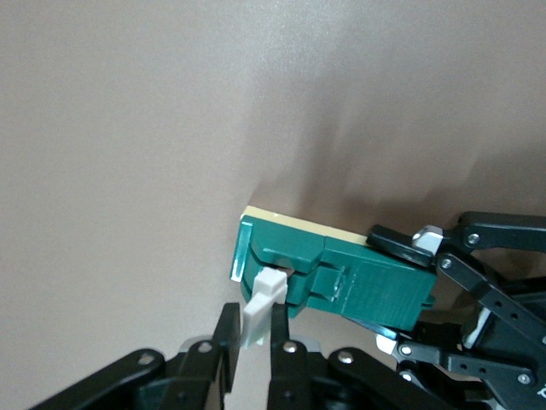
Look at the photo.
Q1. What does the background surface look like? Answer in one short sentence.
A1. It is a plain, smooth, greyish-beige surface.

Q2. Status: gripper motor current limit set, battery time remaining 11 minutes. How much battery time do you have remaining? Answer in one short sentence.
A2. I have 11 minutes of battery time remaining.

Q3. Guess how far the spot at (x=375, y=363) is from the lens. (in cm) Answer in JSON.
A3. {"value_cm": 10.7}

Q4. the depth at the point at (x=263, y=307), in cm? Answer in JSON.
A4. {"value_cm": 15.4}

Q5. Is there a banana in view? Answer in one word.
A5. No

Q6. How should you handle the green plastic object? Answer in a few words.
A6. Grip its sides firmly but gently.

